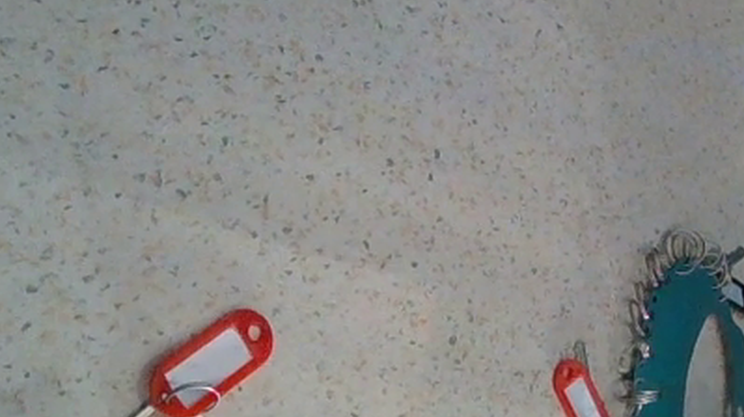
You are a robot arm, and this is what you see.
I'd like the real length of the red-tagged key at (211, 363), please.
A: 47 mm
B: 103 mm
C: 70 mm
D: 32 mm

A

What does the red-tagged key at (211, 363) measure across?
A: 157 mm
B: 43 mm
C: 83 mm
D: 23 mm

D

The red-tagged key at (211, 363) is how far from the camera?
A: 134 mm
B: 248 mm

B

